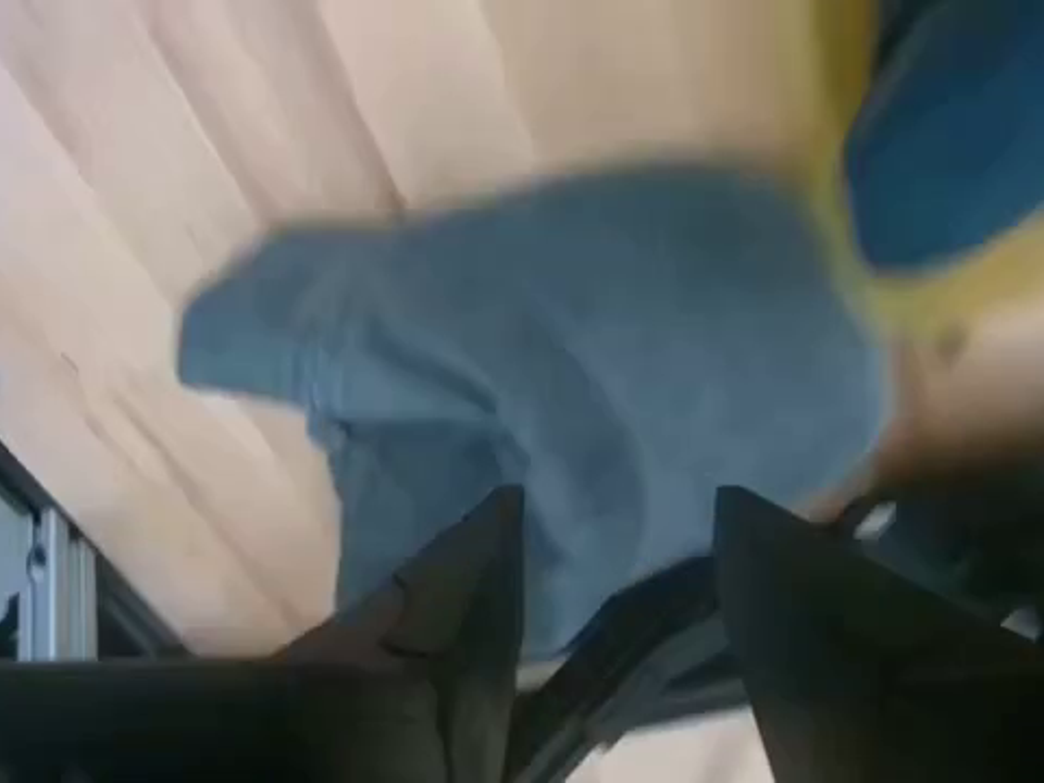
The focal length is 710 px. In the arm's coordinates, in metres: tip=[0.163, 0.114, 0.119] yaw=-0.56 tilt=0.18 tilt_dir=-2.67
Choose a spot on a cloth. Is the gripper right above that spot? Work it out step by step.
Cloth: pixel (588, 340)
Going straight down, the gripper lands at: (630, 262)
Error right in the picture ≈ -0.011 m
Error up in the picture ≈ -0.021 m
Picture right, in the arm's axes = (cos(yaw), sin(yaw)) = (cos(-0.56), sin(-0.56)) = (0.847, -0.531)
Picture up, in the arm's axes = (-sin(yaw), cos(yaw)) = (0.531, 0.847)
Move = error right × picture right + error up × picture up = -0.011 × (0.847, -0.531) + (-0.021) × (0.531, 0.847) = (-0.020, -0.012) m
New position = tip + move = (0.163, 0.114) + (-0.020, -0.012) = (0.143, 0.102) m
Length of the move = √((-0.020)² + (-0.012)²) = 0.023 m
Lined up (within 0.02 m)? 0.023 ≥ 0.02, so no
